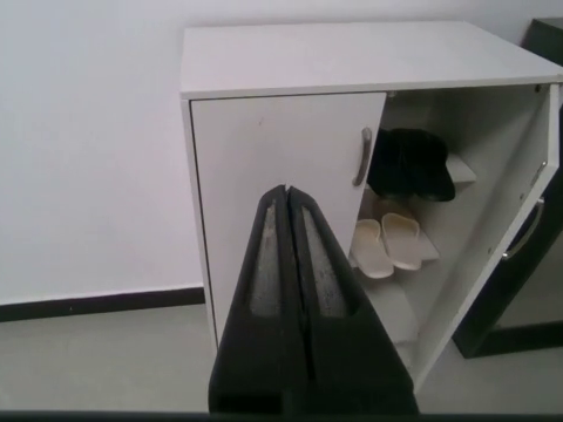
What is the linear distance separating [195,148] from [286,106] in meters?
0.115

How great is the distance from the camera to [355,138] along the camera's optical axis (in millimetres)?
491

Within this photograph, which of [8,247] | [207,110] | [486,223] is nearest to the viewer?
[207,110]

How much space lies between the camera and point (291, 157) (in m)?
0.487

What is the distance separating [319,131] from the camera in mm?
471

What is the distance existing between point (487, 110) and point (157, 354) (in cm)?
88.4

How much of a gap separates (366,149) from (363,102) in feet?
0.208

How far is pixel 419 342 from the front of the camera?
0.897 metres

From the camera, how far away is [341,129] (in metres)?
0.477

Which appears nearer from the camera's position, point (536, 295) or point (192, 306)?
point (536, 295)

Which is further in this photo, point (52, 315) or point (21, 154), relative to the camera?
point (52, 315)

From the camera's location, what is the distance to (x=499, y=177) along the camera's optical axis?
0.618m

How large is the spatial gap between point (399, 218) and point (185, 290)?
22.58 inches

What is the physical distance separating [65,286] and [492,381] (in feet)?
3.610

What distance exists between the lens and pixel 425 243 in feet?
2.726

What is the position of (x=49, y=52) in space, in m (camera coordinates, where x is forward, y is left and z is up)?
(0.598, 0.374, 0.258)

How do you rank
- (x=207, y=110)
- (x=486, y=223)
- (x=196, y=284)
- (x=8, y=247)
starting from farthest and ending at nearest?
(x=196, y=284) > (x=8, y=247) > (x=486, y=223) > (x=207, y=110)

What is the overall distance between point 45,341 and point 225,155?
0.834 metres

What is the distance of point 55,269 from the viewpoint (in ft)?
2.944

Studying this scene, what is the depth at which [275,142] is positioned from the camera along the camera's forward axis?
46.5 centimetres

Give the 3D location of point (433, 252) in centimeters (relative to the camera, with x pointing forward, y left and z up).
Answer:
(81.0, -31.2, -8.6)

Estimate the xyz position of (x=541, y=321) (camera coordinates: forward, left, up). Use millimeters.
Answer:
(947, -617, -264)

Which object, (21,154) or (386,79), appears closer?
(386,79)
